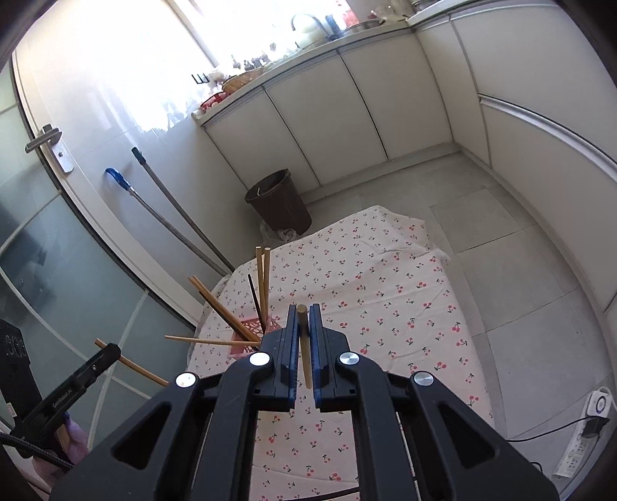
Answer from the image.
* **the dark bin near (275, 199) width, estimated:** 21 centimetres
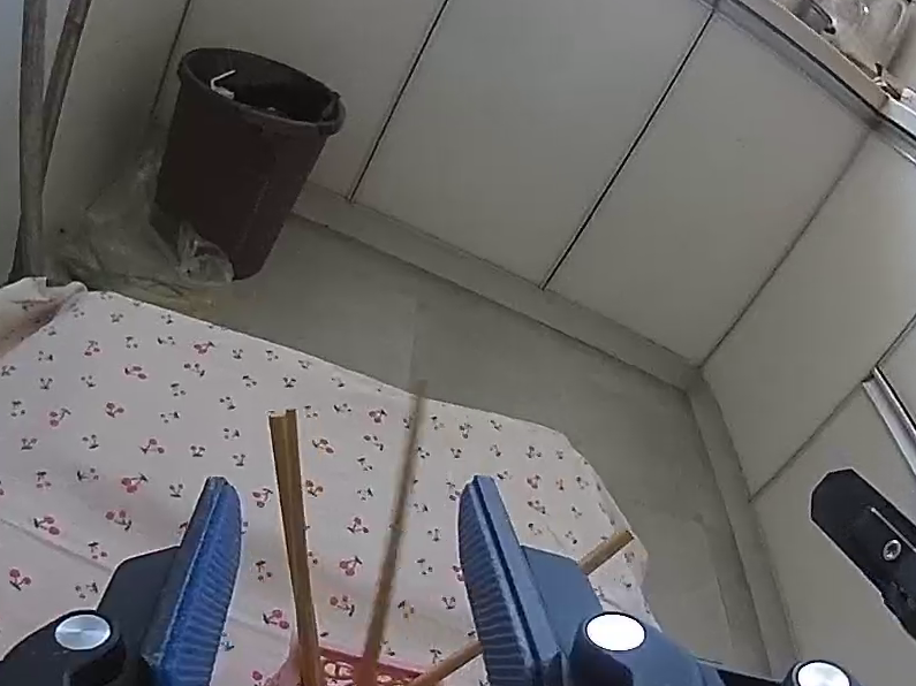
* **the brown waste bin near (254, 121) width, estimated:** 21 centimetres
